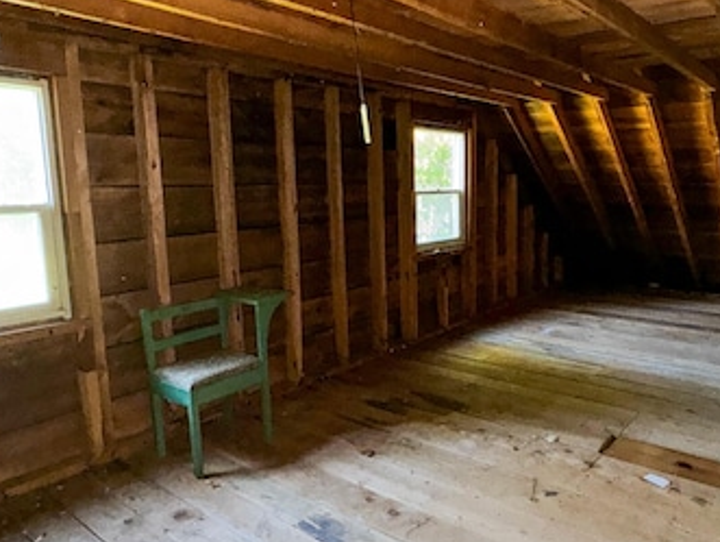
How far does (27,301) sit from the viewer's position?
2.84 m

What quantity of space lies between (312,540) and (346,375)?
1.83 metres

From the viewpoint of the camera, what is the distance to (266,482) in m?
2.67

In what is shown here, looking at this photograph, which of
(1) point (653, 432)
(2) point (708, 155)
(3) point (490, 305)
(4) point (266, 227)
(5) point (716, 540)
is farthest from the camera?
(3) point (490, 305)

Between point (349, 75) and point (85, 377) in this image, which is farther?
point (349, 75)

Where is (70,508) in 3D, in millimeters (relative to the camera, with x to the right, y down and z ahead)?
(-1174, 995, 2621)

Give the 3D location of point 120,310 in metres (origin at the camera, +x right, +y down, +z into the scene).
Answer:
(-1.16, 0.19, 3.06)

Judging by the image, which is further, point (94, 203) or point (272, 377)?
point (272, 377)

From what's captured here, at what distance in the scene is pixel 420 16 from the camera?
2.59 meters

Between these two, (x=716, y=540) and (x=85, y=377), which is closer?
(x=716, y=540)

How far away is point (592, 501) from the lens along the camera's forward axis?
221cm

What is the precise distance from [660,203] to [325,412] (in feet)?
12.7

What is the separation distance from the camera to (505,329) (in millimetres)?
4869

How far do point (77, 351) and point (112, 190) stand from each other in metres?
0.79

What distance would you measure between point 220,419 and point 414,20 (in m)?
2.41

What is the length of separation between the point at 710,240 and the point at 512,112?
2418mm

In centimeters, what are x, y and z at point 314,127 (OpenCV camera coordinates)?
(-26, -96, 375)

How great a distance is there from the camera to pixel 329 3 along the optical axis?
2300mm

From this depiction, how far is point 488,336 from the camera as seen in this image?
15.5ft

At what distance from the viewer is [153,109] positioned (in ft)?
9.87

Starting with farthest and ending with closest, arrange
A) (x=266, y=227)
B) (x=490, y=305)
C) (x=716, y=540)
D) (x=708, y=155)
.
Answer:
(x=490, y=305) > (x=708, y=155) > (x=266, y=227) > (x=716, y=540)

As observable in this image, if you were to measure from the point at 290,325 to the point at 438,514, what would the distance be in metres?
1.81

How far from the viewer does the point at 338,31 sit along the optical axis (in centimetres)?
281
